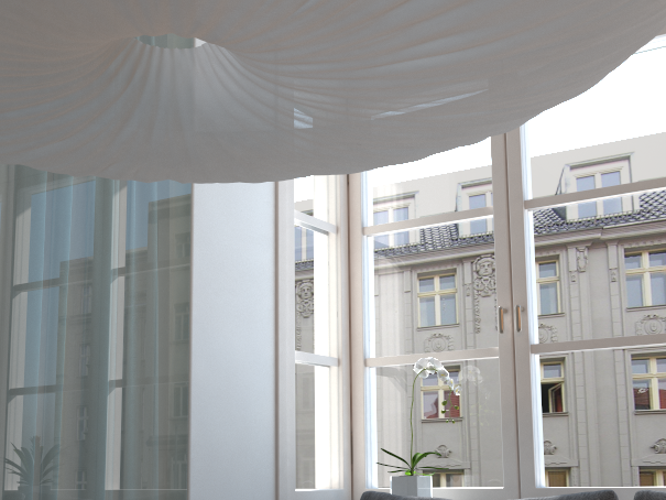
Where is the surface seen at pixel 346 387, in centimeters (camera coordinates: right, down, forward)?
(5, 54, 378)

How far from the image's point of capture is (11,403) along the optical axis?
2.45 metres

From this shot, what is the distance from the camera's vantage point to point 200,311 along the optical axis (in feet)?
10.2

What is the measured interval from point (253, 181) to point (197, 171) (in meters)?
0.15

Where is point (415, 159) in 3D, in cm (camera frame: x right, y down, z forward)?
(15, -16, 174)

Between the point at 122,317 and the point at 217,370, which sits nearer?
the point at 122,317

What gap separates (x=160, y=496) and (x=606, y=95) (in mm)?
28259

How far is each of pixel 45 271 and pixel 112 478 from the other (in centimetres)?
60

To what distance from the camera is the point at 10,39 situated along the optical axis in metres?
1.17

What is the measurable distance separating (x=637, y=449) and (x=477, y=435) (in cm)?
1047

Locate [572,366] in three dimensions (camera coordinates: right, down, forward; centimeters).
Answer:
(1509, 729, 6057)

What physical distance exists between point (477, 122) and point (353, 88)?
0.28m

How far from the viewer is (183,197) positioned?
3.12 metres

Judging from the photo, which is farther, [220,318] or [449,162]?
[449,162]

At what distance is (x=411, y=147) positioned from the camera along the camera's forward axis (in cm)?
160

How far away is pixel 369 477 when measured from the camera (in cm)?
2226

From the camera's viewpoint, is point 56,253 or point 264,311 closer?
point 56,253

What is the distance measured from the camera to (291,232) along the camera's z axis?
11.8 feet

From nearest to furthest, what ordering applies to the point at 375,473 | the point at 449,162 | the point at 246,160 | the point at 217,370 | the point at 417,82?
the point at 417,82 < the point at 246,160 < the point at 217,370 < the point at 449,162 < the point at 375,473

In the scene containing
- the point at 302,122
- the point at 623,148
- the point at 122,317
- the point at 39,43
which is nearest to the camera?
the point at 39,43

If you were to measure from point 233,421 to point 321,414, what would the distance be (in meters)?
36.5

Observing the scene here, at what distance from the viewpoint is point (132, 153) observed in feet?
5.14

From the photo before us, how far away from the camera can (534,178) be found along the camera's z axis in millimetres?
63497
